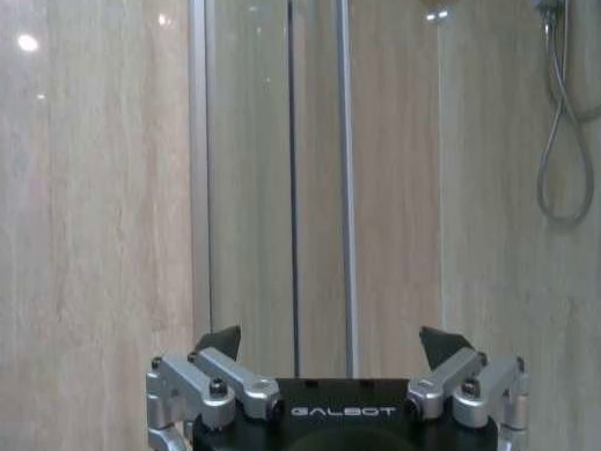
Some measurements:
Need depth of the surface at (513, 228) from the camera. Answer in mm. The camera is 1076 mm from the surface at (513, 228).
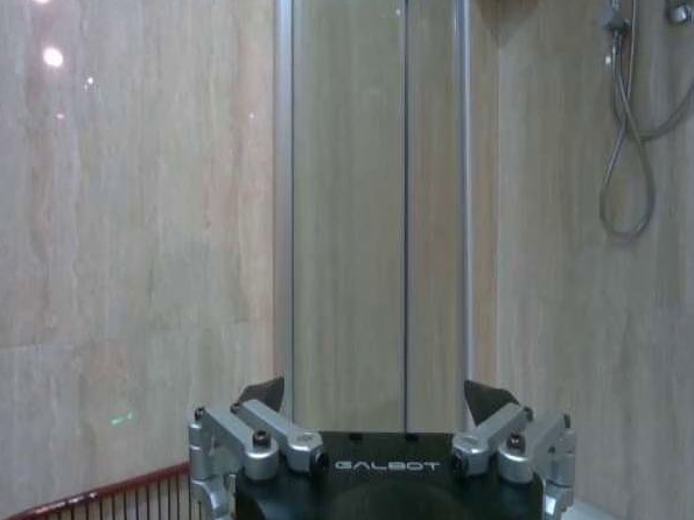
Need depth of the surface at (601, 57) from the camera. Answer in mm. The camera is 1081 mm from the surface at (601, 57).
